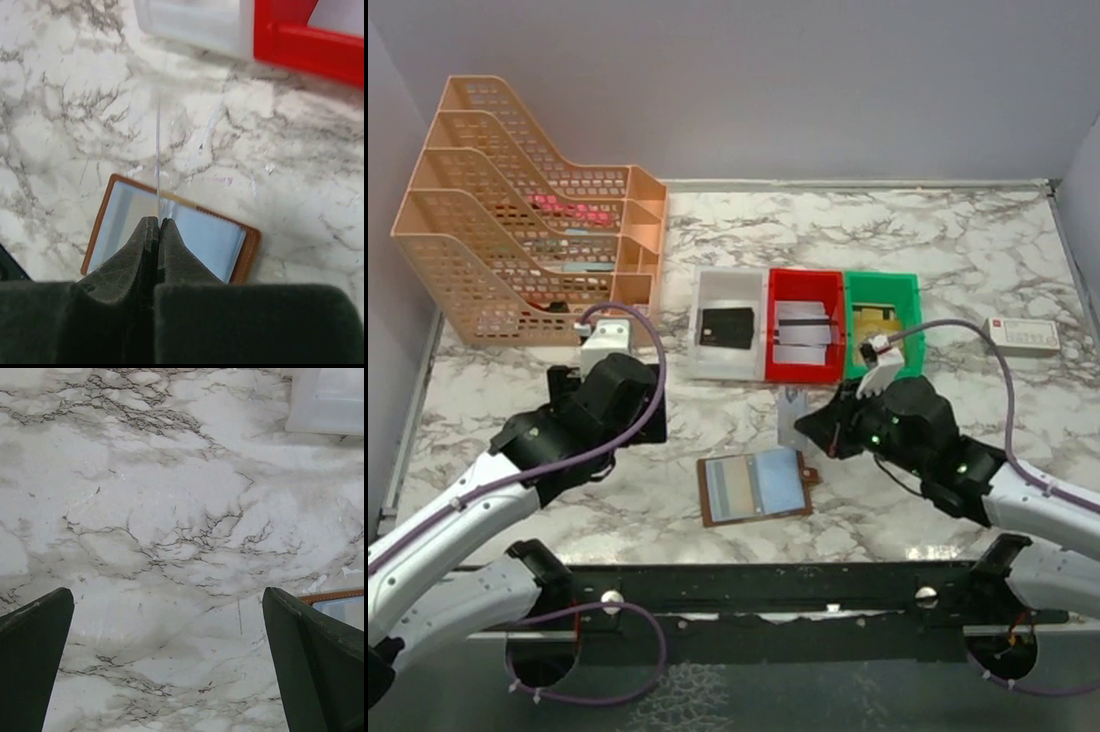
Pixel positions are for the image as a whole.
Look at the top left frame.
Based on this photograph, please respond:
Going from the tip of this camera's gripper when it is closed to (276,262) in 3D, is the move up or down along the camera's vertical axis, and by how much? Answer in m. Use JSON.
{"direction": "down", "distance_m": 0.035}

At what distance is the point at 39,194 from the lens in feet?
1.248

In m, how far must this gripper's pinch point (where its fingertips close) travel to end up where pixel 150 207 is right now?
0.132

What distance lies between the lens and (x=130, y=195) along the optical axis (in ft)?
0.957

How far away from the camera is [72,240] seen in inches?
13.31

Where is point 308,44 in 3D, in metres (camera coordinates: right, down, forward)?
(0.074, -0.080, 0.194)

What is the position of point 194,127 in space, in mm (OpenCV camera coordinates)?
(10, -46, 280)

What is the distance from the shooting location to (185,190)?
275 millimetres

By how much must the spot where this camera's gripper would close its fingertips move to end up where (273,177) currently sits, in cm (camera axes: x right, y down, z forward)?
(7.5, -2.3, 8.8)

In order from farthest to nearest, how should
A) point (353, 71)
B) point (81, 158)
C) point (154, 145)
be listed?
point (81, 158) → point (154, 145) → point (353, 71)

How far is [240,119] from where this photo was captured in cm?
25.8

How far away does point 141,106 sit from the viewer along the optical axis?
0.316m

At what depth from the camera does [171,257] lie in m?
0.096

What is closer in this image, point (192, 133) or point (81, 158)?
point (192, 133)

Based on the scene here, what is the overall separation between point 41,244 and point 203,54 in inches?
10.45

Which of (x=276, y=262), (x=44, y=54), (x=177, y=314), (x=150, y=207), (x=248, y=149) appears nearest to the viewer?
(x=177, y=314)

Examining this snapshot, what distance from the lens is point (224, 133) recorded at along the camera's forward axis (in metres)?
0.264

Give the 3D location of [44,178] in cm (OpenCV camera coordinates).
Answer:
(-16.2, -0.4, 38.1)

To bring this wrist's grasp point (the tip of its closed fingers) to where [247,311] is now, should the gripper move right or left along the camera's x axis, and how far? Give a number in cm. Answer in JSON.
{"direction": "right", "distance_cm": 1.6}

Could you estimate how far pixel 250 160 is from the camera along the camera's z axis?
248 mm

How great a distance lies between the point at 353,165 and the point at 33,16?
46.4 cm

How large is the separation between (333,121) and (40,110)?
34.1cm

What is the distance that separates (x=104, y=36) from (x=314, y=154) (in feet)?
0.878

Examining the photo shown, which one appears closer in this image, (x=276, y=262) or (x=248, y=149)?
(x=276, y=262)

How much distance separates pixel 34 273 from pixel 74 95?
0.208 meters

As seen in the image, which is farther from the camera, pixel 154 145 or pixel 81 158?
pixel 81 158

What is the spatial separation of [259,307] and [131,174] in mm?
283
